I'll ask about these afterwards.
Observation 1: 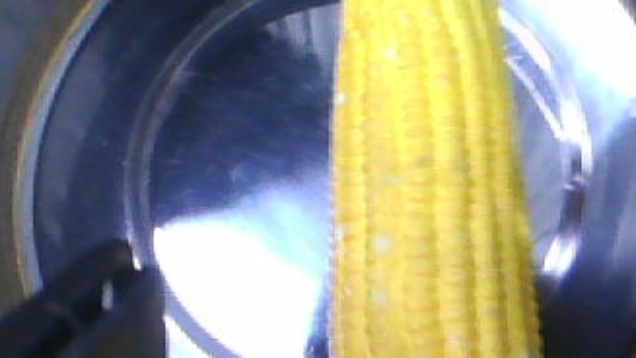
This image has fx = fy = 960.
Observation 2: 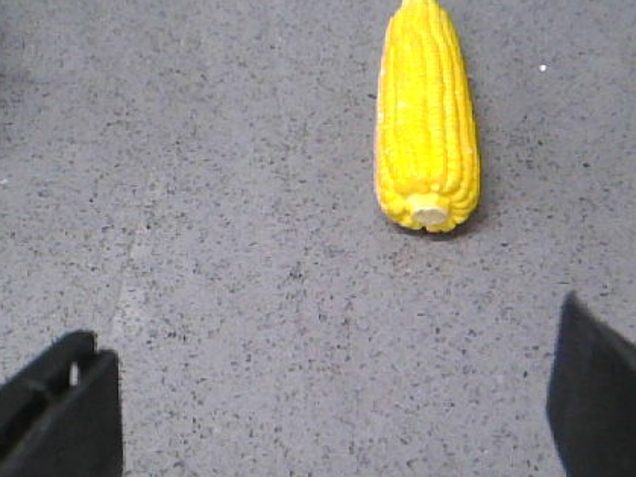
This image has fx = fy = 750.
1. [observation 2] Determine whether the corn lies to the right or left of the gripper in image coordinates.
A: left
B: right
B
